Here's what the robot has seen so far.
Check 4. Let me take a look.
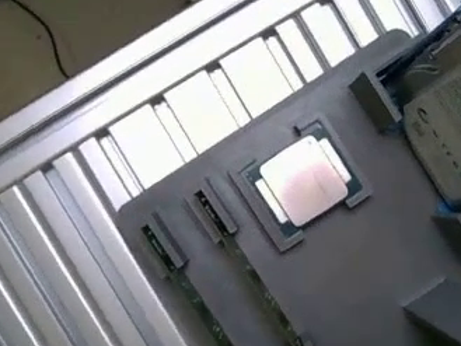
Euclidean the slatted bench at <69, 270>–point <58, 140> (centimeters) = 8
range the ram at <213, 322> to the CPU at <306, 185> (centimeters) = 10
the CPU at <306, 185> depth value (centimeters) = 32
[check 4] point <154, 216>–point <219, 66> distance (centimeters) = 10
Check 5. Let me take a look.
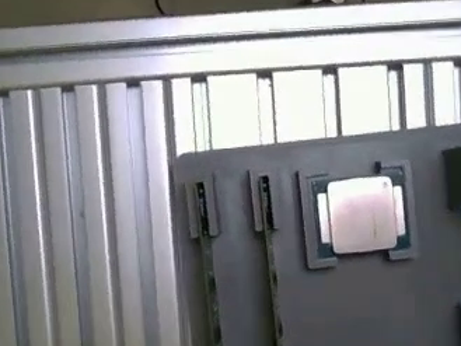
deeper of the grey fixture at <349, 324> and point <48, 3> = point <48, 3>
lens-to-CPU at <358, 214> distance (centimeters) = 31
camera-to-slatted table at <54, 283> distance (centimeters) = 33
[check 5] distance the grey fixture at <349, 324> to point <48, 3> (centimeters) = 109
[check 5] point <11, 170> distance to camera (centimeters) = 34
